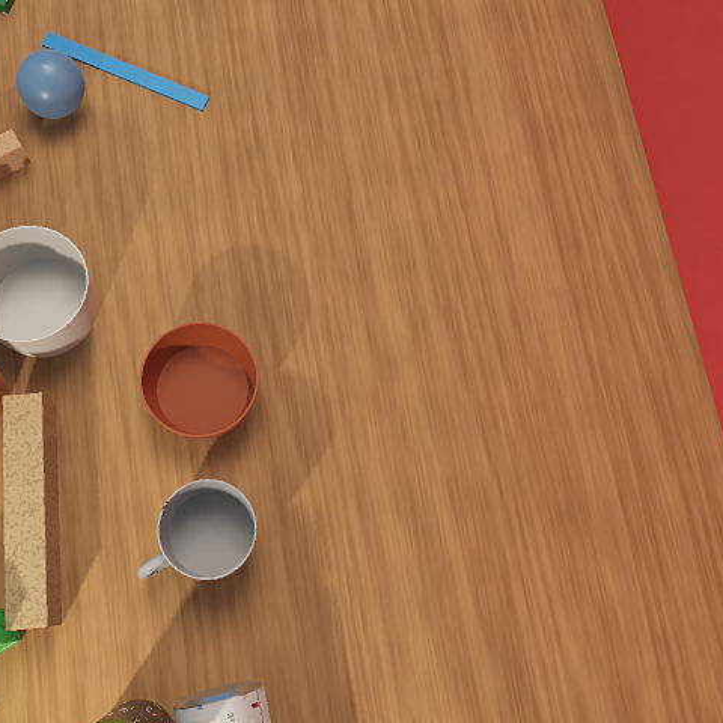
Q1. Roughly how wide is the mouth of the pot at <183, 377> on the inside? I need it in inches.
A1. About 4 inches.

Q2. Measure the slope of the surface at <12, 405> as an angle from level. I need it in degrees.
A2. About 0°.

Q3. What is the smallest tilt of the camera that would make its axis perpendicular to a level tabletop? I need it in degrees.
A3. About 16°.

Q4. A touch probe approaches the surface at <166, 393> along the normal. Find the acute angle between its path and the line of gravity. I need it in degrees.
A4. About 1°.

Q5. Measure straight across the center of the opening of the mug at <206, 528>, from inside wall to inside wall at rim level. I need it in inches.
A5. About 3 inches.

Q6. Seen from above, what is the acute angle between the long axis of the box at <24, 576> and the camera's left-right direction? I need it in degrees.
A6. About 83°.

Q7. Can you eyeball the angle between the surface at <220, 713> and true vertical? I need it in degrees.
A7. About 87°.

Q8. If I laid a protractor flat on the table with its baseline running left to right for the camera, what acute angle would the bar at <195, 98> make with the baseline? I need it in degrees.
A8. About 22°.

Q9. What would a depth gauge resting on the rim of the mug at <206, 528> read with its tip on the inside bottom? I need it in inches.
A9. About 2 inches.

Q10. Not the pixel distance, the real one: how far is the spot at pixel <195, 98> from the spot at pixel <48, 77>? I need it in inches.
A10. About 6 inches.

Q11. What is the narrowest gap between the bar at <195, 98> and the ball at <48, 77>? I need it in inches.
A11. About 1 inch.

